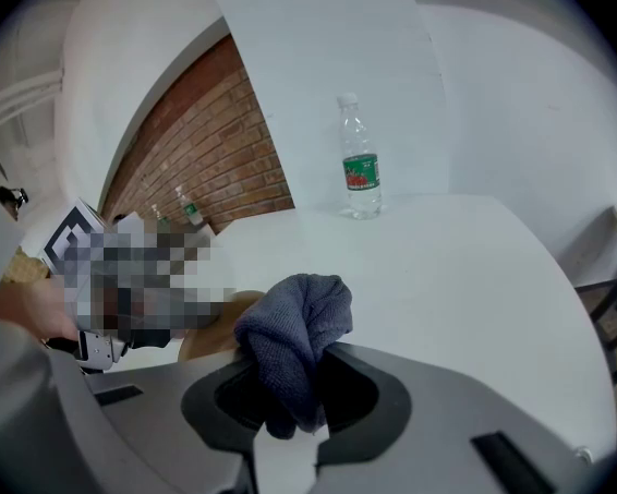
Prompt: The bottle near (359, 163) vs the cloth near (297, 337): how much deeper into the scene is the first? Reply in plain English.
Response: Around 18.2 cm deeper.

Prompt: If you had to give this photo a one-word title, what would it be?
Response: Gripped

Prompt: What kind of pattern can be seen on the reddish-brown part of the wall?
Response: It has a brick pattern, with rows of rectangular bricks separated by thin lines.

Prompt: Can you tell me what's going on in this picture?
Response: A gripper holds a bunched-up bluish-grey cloth over a white table where a clear bottle with a green and red label stands, with a brick and white wall behind and a pixelated area on the left.

